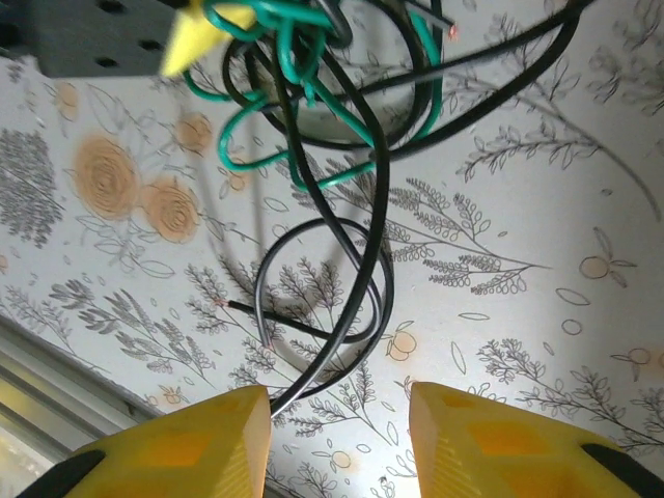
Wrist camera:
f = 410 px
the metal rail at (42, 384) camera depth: 25 centimetres
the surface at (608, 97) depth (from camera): 12 centimetres
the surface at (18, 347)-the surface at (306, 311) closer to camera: the surface at (306, 311)
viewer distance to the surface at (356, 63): 15 centimetres
